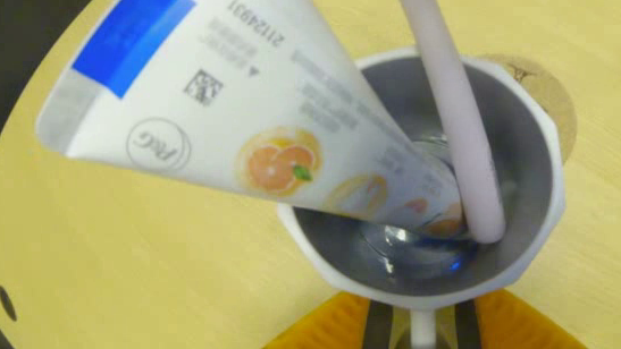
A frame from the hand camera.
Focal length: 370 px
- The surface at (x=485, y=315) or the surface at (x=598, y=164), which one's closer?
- the surface at (x=485, y=315)
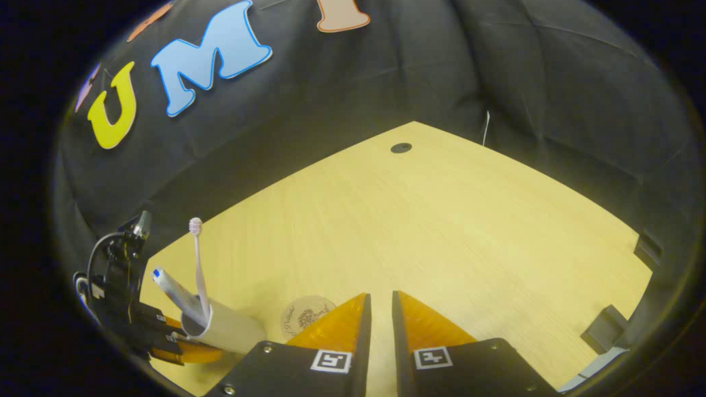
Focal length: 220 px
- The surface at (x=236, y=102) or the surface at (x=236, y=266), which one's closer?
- the surface at (x=236, y=266)
